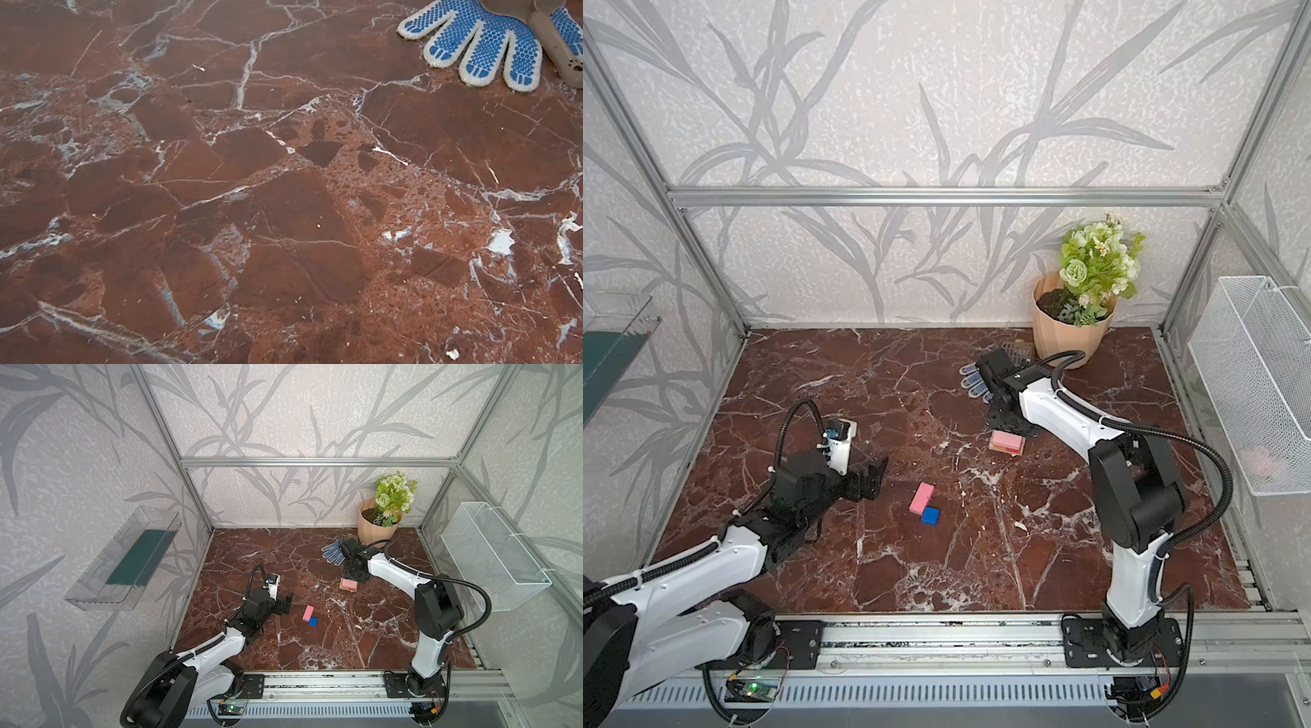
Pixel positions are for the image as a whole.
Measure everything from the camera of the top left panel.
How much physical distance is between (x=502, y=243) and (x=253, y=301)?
0.504 feet

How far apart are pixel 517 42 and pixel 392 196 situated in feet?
0.67

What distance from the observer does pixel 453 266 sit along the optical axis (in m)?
0.23

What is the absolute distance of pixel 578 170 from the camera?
0.27 metres

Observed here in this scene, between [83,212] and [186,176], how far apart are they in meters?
0.06

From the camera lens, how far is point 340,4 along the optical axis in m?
0.41

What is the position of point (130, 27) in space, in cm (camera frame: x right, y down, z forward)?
(-13.7, -12.4, 37.8)

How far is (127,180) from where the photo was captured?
273mm

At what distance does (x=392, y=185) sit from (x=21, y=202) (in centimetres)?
22.9

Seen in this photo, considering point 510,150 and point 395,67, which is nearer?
point 510,150

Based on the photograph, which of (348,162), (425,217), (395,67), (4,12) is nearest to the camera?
(425,217)

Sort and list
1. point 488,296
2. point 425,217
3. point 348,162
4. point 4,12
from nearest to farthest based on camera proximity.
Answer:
point 488,296
point 425,217
point 348,162
point 4,12

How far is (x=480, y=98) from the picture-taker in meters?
0.32

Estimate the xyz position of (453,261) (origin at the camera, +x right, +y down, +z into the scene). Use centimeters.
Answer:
(9.7, 4.4, 23.2)

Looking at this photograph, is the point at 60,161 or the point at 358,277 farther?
the point at 60,161

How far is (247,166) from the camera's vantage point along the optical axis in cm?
27.8

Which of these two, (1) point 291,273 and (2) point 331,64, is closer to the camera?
(1) point 291,273

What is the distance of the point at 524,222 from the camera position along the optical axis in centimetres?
24.7

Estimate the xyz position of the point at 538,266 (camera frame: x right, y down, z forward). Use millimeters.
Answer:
(149, 48, 227)

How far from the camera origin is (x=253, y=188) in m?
0.27

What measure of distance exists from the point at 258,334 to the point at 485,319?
12.3 cm

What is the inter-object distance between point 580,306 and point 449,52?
0.22 meters

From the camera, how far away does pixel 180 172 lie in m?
0.28
